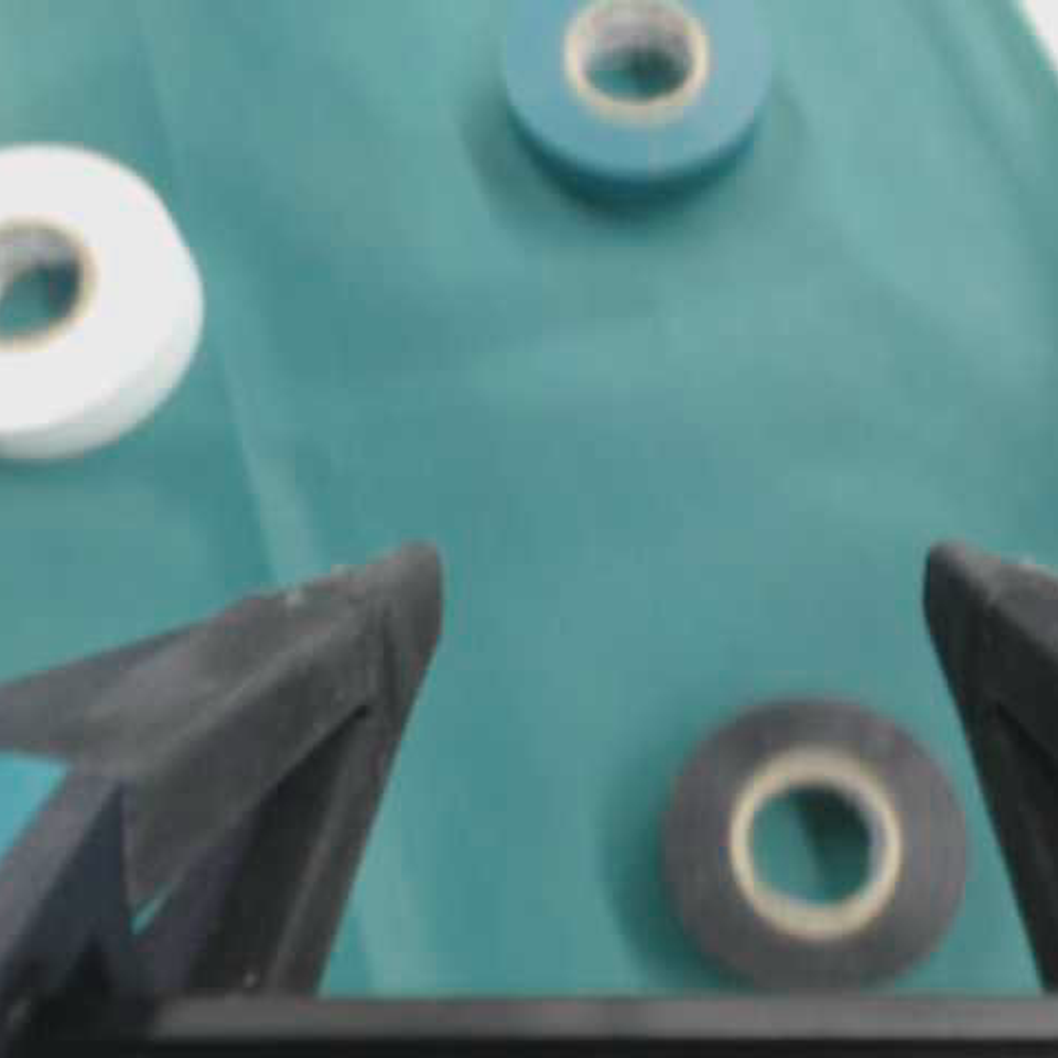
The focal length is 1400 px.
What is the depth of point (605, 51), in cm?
37.7
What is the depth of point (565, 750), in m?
0.326
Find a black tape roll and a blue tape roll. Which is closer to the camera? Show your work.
Black tape roll: pixel (774, 937), depth ≈ 29.7 cm
Blue tape roll: pixel (618, 144), depth ≈ 35.9 cm
Comparison: 29.7 < 35.9
Answer: black tape roll
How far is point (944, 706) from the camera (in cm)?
33.3
